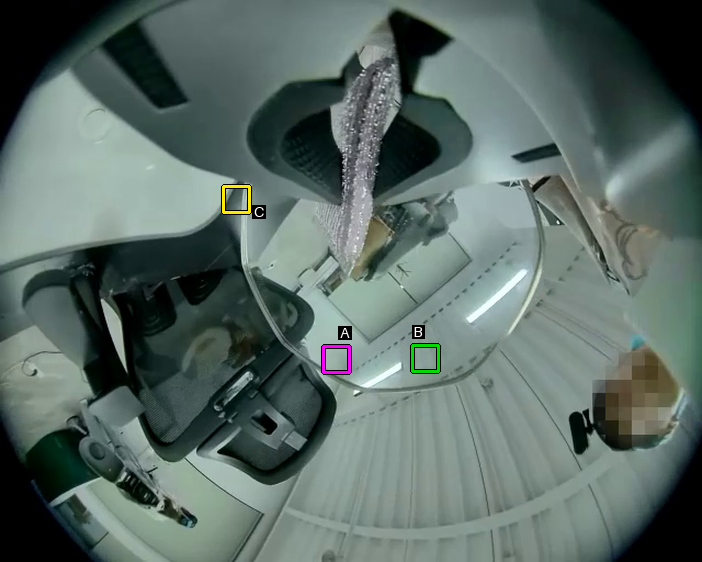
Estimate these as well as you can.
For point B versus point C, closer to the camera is point C.
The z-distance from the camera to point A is 4.46 m.
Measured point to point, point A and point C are 4.80 m apart.
